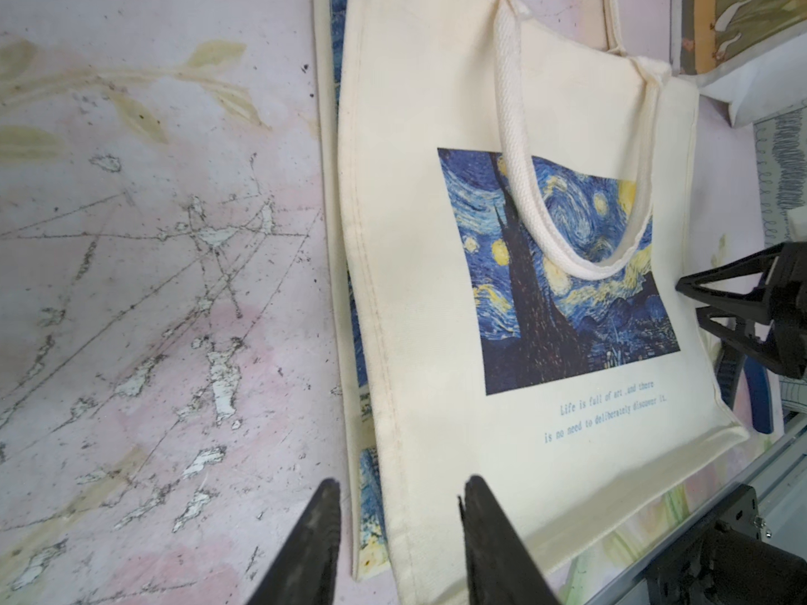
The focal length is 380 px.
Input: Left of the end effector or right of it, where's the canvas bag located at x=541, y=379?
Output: Right.
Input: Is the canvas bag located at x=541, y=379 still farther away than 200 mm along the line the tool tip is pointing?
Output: Nope.
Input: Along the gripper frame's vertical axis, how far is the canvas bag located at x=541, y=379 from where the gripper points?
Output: Down: 66 mm.
